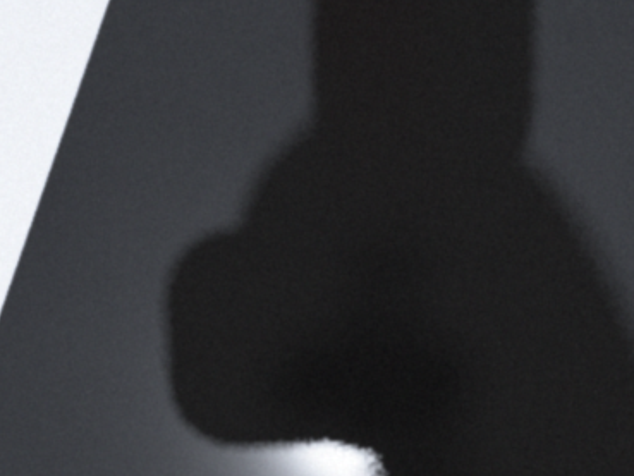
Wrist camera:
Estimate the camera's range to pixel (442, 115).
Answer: Approximately 0.157 meters.
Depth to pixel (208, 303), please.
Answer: I'd say 0.161 meters.
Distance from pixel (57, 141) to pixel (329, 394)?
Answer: 0.084 meters
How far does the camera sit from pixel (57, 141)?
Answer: That's 0.167 meters.
